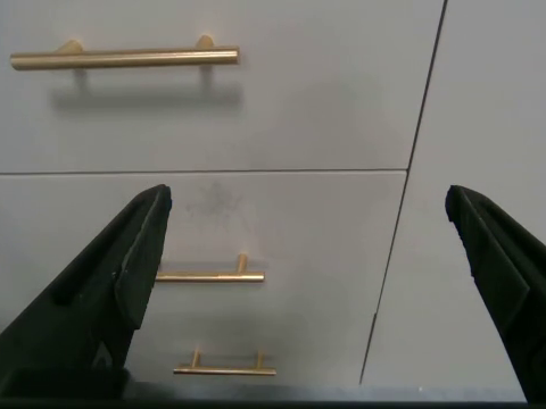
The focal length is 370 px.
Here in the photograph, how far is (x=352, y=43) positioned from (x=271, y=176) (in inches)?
5.29

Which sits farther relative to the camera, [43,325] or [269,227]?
[269,227]

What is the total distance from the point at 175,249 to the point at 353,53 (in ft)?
0.891

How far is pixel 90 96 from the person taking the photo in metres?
0.289

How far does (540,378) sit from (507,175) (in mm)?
319

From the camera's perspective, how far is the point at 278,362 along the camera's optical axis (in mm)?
613

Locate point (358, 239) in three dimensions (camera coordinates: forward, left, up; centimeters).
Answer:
(40.3, -9.4, -3.8)

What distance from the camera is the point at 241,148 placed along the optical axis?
0.323m

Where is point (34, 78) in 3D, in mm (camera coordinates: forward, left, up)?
(280, 178, 94)

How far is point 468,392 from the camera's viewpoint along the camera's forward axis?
682 mm

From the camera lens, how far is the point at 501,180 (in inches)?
13.62

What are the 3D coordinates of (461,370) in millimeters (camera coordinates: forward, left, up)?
(643, -333, -295)

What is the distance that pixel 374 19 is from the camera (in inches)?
9.92

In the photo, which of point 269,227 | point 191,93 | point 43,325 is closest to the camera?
point 43,325

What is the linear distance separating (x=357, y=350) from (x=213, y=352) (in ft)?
0.749

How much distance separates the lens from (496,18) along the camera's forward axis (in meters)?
0.250

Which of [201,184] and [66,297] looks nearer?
[66,297]

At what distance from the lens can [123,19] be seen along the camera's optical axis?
0.252m

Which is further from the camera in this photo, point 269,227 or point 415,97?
point 269,227

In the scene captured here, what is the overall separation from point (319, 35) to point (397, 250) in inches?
10.04

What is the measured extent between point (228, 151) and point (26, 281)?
0.322 m

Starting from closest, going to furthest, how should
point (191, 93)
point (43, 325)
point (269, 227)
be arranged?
point (43, 325), point (191, 93), point (269, 227)

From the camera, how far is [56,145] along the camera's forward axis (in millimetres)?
320
